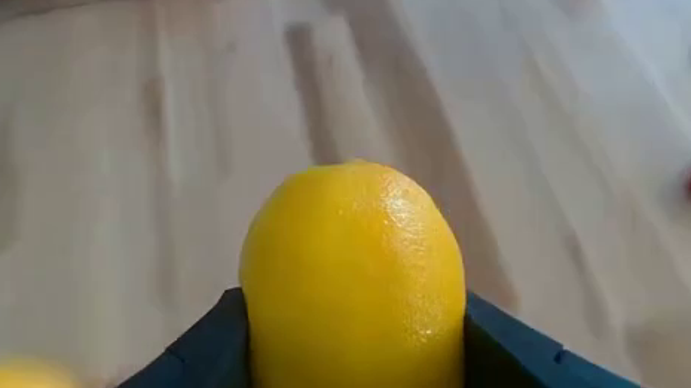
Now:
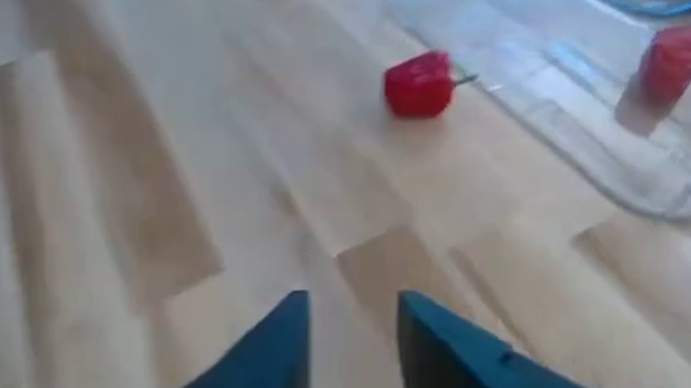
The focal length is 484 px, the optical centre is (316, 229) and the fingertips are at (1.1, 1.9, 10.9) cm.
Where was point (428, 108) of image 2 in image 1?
out of view
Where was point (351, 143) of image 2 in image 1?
[640, 208]
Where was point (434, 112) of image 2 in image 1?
out of view
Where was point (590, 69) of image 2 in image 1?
out of view
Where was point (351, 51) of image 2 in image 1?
[651, 104]
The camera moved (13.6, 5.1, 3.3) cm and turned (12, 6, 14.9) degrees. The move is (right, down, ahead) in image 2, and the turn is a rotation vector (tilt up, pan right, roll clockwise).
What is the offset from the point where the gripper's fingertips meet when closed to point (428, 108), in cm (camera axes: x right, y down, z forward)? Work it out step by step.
In image 1: out of view, so can't triangulate
Depth by eye ≈ 24.9 cm
Right of the camera = (x − centre x) × depth / focal length = (428 − 316) × 24.9 / 484 = 5.8 cm
Down from the camera = (y − centre y) × depth / focal length = (108 − 229) × 24.9 / 484 = -6.2 cm
Offset = (right, down, depth) − fingertips = (5.8, -6.2, 24.9) − (1.1, 1.9, 10.9) = (4.7, -8.1, 14.0) cm
Between the fingers? no
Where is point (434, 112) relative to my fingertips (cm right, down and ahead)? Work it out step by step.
In image 1: out of view, so can't triangulate
Depth by eye ≈ 25.2 cm
Right of the camera = (x − centre x) × depth / focal length = (434 − 316) × 25.2 / 484 = 6.1 cm
Down from the camera = (y − centre y) × depth / focal length = (112 − 229) × 25.2 / 484 = -6.1 cm
Offset = (right, down, depth) − fingertips = (6.1, -6.1, 25.2) − (1.1, 1.9, 10.9) = (5.0, -8.0, 14.3) cm
Between the fingers? no
